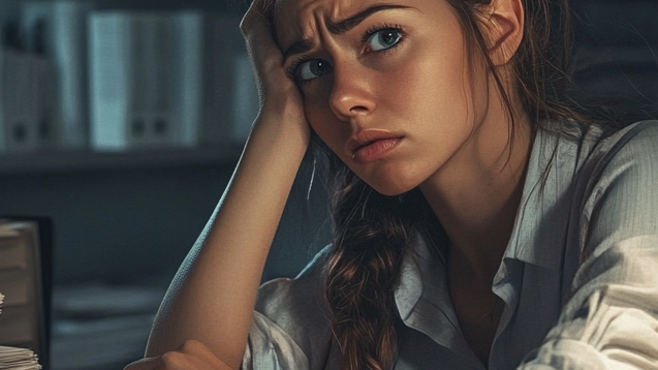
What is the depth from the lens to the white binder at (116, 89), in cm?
271.7
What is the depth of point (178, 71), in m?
2.828
